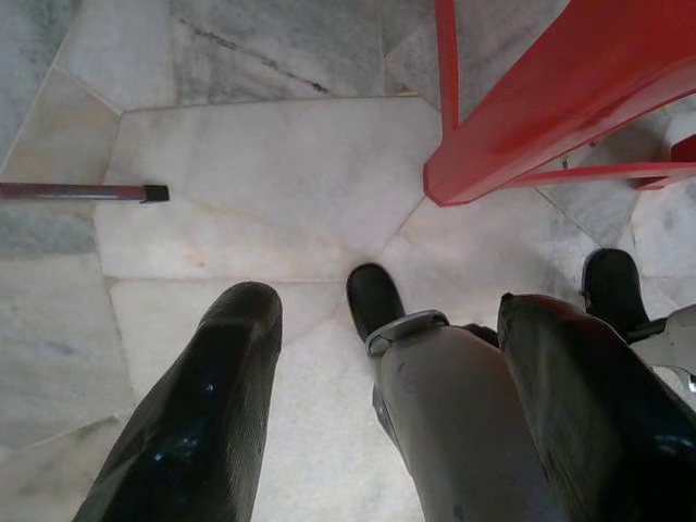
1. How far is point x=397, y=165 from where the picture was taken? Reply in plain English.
Point x=397, y=165 has a depth from the camera of 623 millimetres.
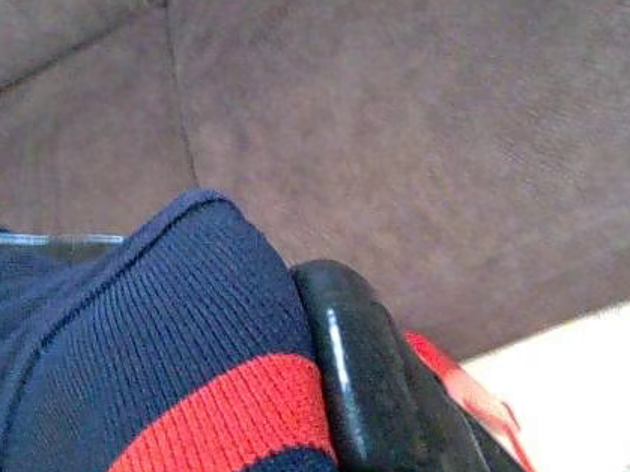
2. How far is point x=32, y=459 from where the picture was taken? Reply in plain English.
Point x=32, y=459 has a depth from the camera of 80 millimetres.
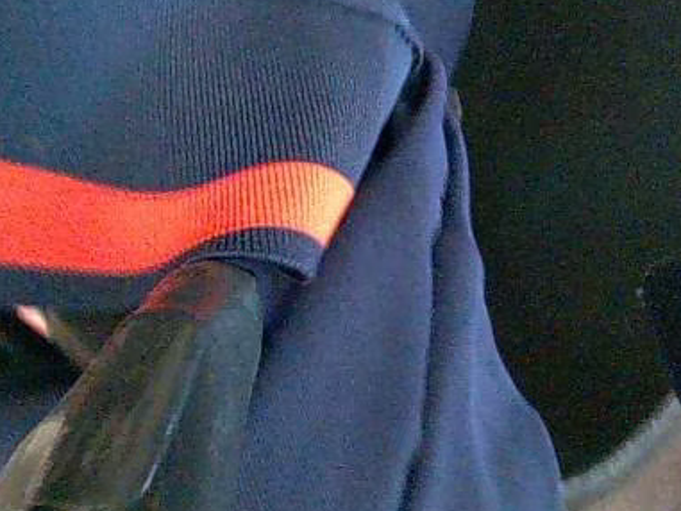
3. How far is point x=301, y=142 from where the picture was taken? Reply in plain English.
Point x=301, y=142 has a depth from the camera of 116 millimetres.
